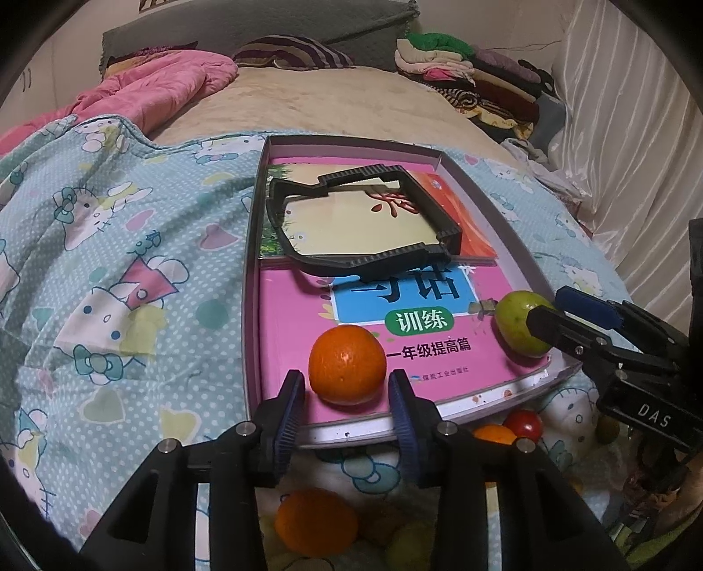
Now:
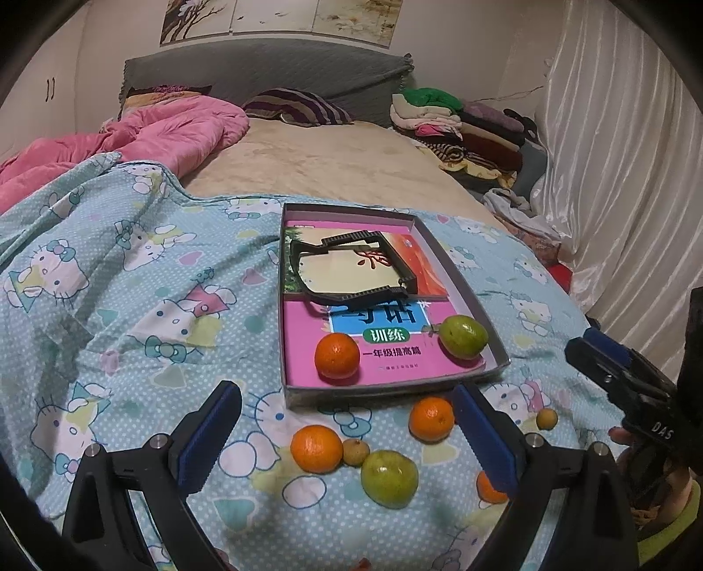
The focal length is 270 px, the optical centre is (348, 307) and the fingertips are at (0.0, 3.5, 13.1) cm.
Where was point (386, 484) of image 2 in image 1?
out of view
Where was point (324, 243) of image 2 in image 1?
[321, 181]
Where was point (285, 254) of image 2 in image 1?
[265, 199]
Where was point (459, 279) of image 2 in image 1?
[510, 234]
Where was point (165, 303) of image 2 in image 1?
[93, 293]
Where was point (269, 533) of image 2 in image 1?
out of view
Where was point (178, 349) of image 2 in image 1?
[111, 361]
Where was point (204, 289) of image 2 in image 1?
[147, 263]
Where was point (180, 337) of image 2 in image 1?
[110, 343]
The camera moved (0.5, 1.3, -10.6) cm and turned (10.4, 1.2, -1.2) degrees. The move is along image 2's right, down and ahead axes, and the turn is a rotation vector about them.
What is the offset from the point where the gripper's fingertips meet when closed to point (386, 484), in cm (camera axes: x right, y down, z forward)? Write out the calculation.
Same point in image 1: out of view, so can't triangulate
Depth ≈ 15.5 cm
Right of the camera ≈ 2.6 cm
Down from the camera ≈ 12.2 cm
Offset = (right, down, depth) − fingertips = (2.6, 12.2, 15.5) − (0.0, 3.5, 13.1) = (2.6, 8.7, 2.4) cm
Between the fingers? no
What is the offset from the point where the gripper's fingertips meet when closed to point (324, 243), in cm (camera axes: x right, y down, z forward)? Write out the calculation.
Same point in image 1: (321, 181)
Lens distortion: small
Without the rotation = (321, 181) rotated by (-10.4, -1.2, 1.2) degrees = (319, 236)
Parallax in y = 236 − 243 = -7 px, too small to triangulate
Depth ≈ 34.1 cm
Right of the camera ≈ -3.2 cm
Down from the camera ≈ -8.3 cm
Offset = (right, down, depth) − fingertips = (-3.2, -8.3, 34.1) − (0.0, 3.5, 13.1) = (-3.2, -11.8, 21.0) cm
Between the fingers? no
